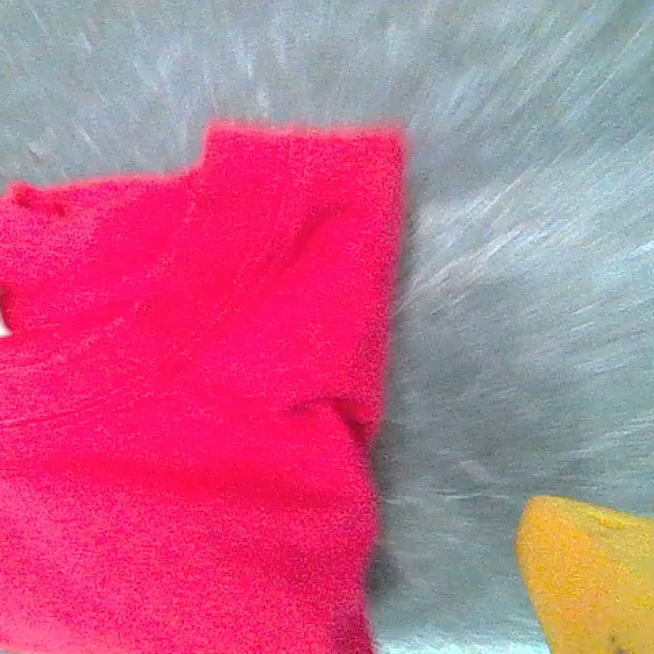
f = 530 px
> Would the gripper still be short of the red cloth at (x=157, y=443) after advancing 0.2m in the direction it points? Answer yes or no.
No
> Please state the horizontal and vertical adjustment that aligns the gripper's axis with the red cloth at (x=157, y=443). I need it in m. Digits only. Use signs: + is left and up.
[+0.030, -0.037]
